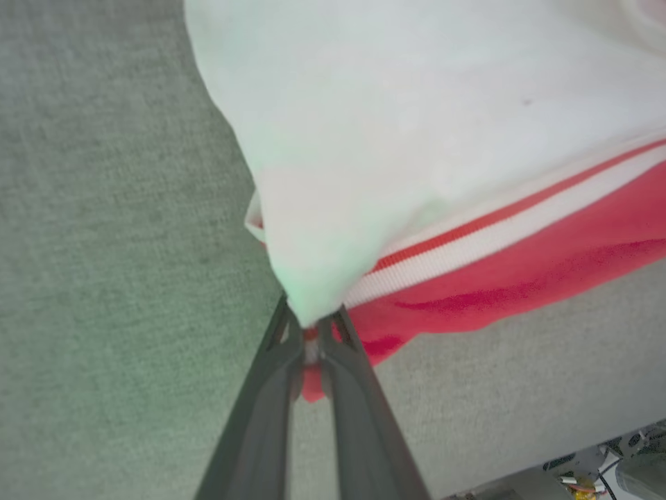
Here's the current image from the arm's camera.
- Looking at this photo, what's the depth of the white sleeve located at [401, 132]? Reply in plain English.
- The white sleeve located at [401, 132] sits 9.3 centimeters from the camera.
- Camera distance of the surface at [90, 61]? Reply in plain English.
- From where the picture was taken, the surface at [90, 61] is about 7.9 centimeters away.
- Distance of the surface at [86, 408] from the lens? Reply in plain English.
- The surface at [86, 408] has a depth from the camera of 11.1 centimeters.
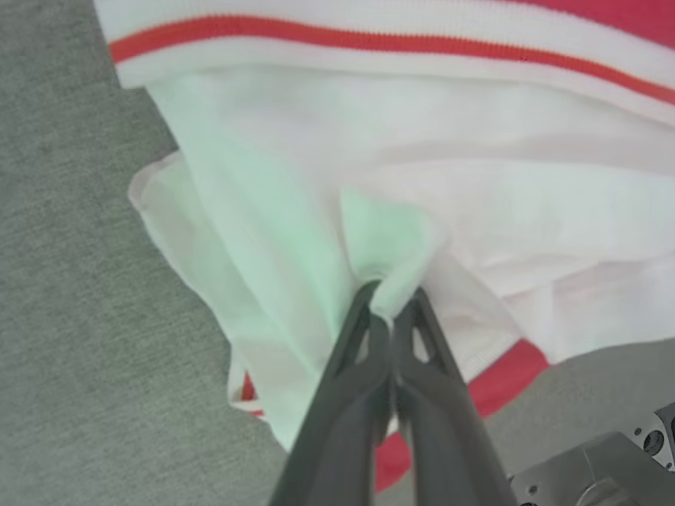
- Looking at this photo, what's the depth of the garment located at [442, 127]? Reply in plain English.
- The garment located at [442, 127] sits 13.1 centimeters from the camera.
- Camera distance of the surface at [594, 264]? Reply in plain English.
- From where the picture was taken, the surface at [594, 264] is about 14.8 centimeters away.
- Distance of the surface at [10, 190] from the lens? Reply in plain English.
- The surface at [10, 190] has a depth from the camera of 13.7 centimeters.
